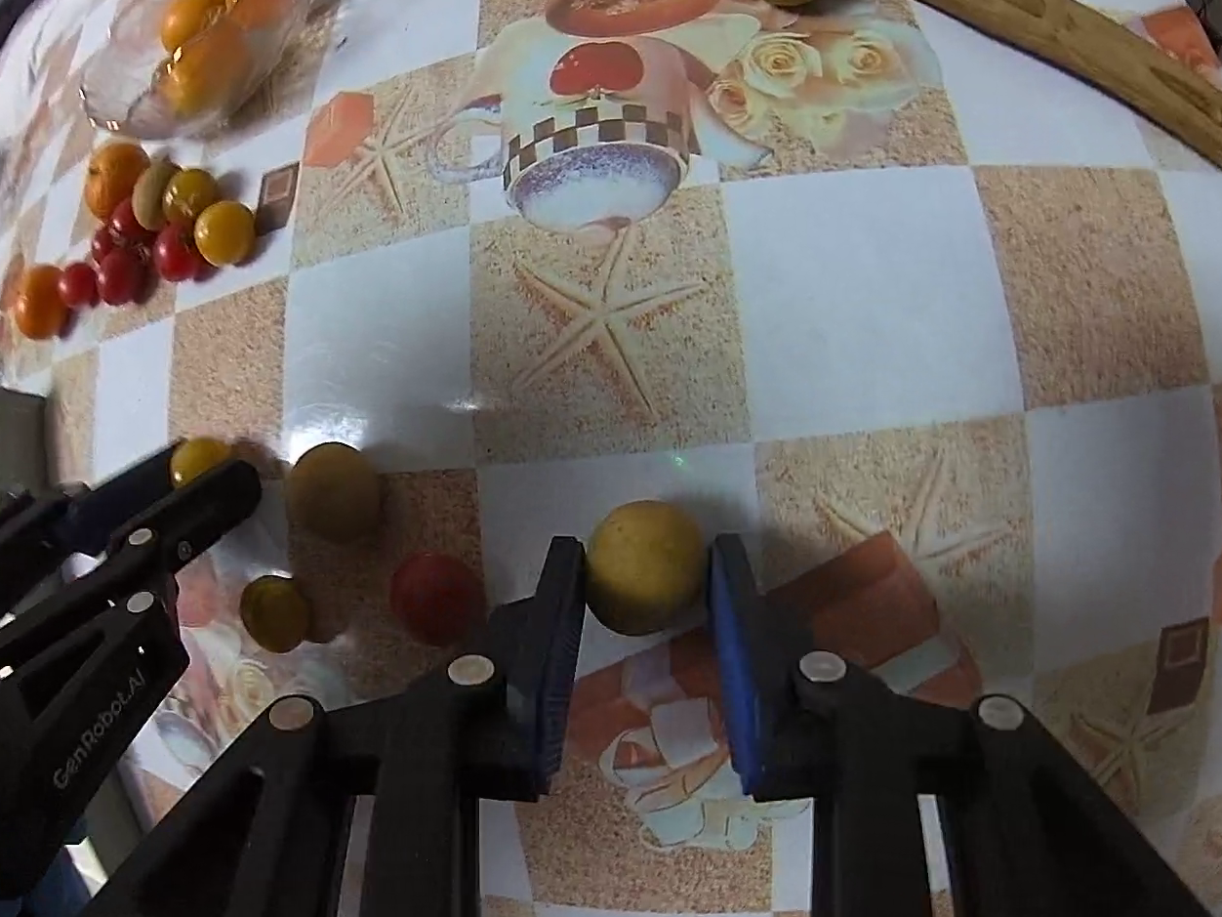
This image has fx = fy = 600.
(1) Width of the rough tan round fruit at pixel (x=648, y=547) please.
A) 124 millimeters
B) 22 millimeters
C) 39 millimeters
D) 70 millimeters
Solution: B) 22 millimeters
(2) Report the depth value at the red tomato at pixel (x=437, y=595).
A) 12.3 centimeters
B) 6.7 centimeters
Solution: A) 12.3 centimeters
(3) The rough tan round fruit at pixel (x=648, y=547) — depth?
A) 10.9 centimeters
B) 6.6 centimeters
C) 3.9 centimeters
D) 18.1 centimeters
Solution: A) 10.9 centimeters
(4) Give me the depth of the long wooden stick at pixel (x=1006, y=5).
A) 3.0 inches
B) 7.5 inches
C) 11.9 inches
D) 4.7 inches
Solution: D) 4.7 inches
